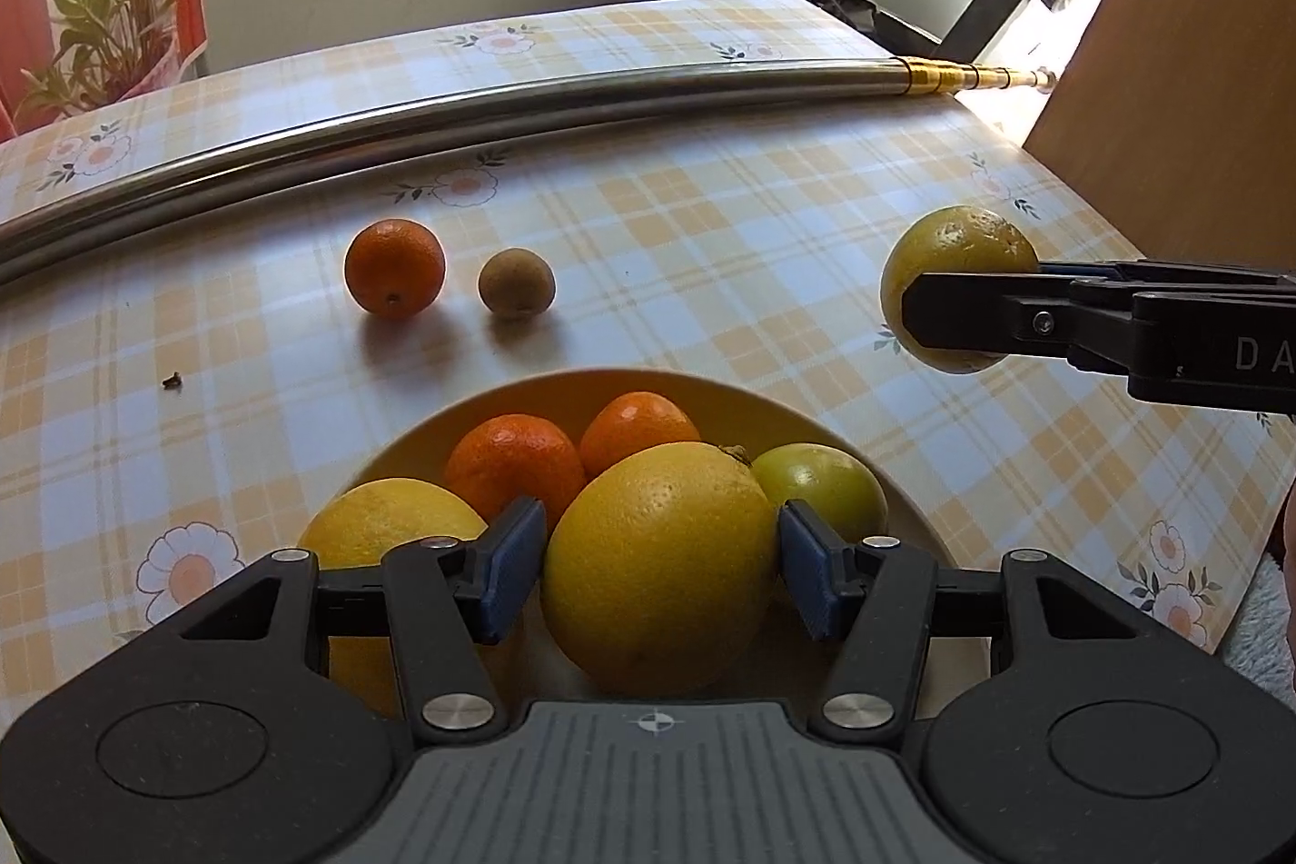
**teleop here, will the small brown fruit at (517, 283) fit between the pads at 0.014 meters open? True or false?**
False.

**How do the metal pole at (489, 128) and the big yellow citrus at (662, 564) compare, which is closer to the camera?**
The big yellow citrus.

